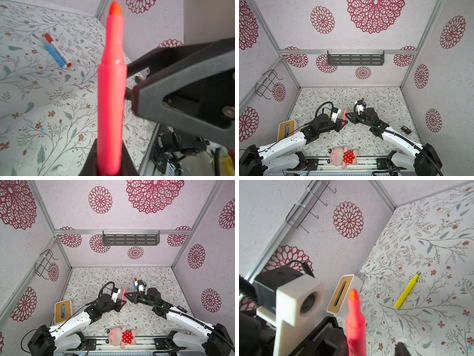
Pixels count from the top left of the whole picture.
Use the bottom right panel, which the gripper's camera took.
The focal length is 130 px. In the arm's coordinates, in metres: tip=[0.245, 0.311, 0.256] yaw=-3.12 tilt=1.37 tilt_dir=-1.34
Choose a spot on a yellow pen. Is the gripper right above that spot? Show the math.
Yellow pen: at (406, 291)
Going straight down, the gripper lands at: (370, 349)
Error right in the image: about -0.062 m (measured in the arm's xy plane; from this camera angle, the point appears right of the landing spot)
Error up in the image: about 0.216 m
Image right, in the arm's axes = (cos(yaw), sin(yaw)) = (cos(-3.12), sin(-3.12)) = (-1.000, -0.022)
Image up, in the arm's axes = (-sin(yaw), cos(yaw)) = (0.022, -1.000)
Move = error right * image right + error up * image up = -0.062 * (-1.000, -0.022) + 0.216 * (0.022, -1.000) = (0.067, -0.215) m
New position = tip + move = (0.245, 0.311) + (0.067, -0.215) = (0.312, 0.096) m
Distance to move = sqrt(0.067^2 + (-0.215)^2) = 0.225 m
Lined up (within 0.02 m)? 0.225 >= 0.02, so no
